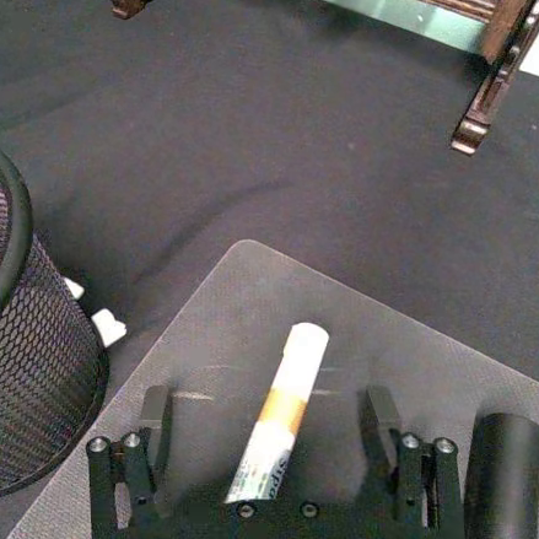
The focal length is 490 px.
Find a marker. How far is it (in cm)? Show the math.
Pixel: (270, 443)
Edges: (262, 410), (299, 424)
Span in pixels = √((299 − 262)² + (424 − 410)²) = 40 px
Real span ≈ 1.4 cm
Depth = focal length × real span ÷ span in pixels = 490 × 1.4 ÷ 40 = 17.1 cm
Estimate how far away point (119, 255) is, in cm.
22.8
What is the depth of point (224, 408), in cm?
18.5
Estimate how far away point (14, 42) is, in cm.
32.6
